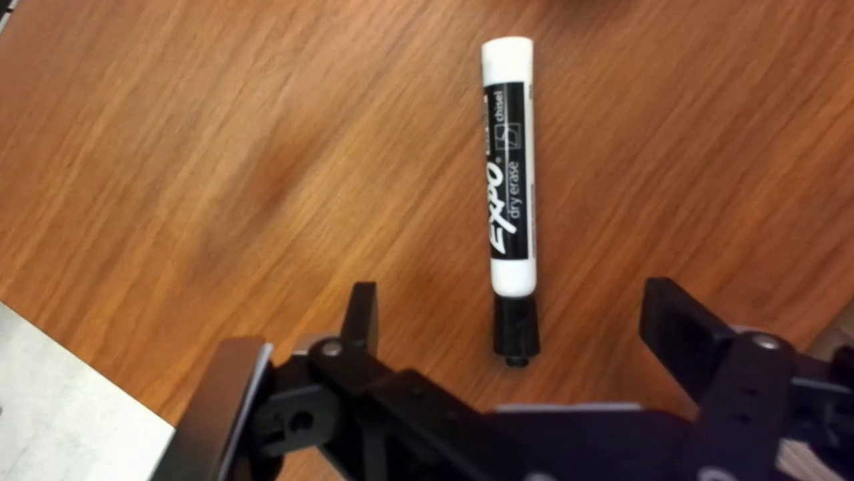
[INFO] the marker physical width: 16 mm
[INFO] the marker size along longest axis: 120 mm
